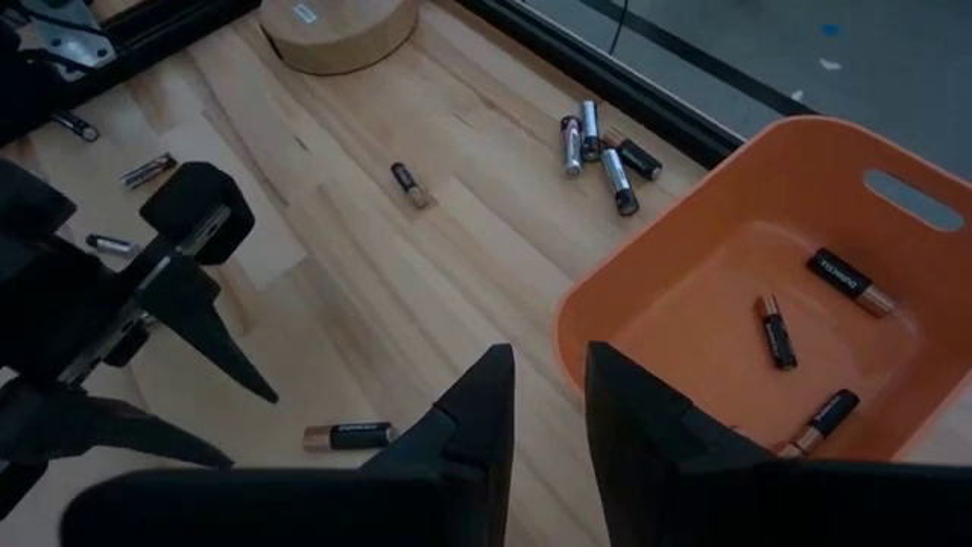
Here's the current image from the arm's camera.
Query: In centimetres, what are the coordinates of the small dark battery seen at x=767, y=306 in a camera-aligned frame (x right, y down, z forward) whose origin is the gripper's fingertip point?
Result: [15.0, -0.1, 17.4]
